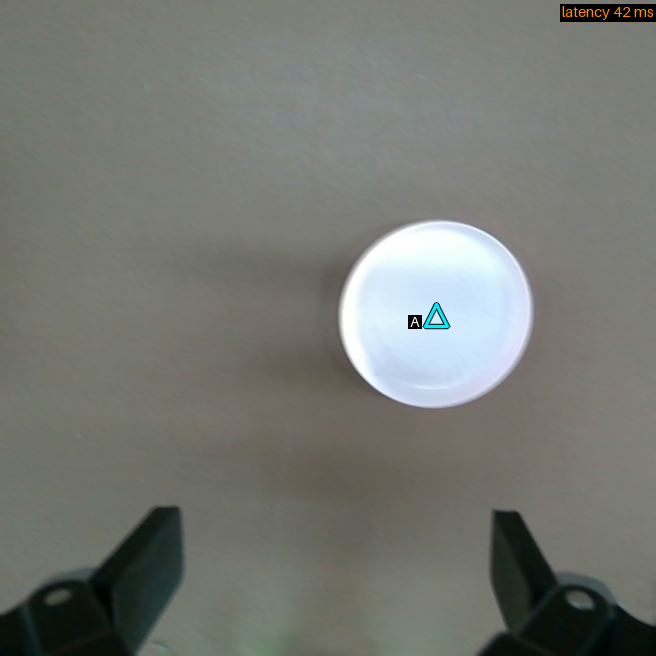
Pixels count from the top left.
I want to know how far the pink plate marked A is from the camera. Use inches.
20.6

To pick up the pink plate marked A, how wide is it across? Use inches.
7.3

